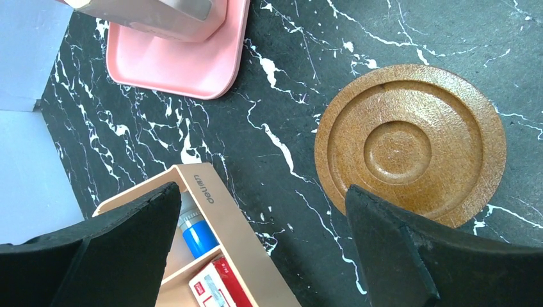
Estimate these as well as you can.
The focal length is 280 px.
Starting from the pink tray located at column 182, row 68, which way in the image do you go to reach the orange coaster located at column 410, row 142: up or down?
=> Down
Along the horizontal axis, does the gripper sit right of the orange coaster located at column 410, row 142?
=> No
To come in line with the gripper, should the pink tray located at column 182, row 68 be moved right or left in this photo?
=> Right
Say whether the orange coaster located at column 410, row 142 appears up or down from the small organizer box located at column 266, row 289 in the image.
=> Up
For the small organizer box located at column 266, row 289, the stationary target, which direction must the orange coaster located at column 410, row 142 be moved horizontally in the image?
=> Left
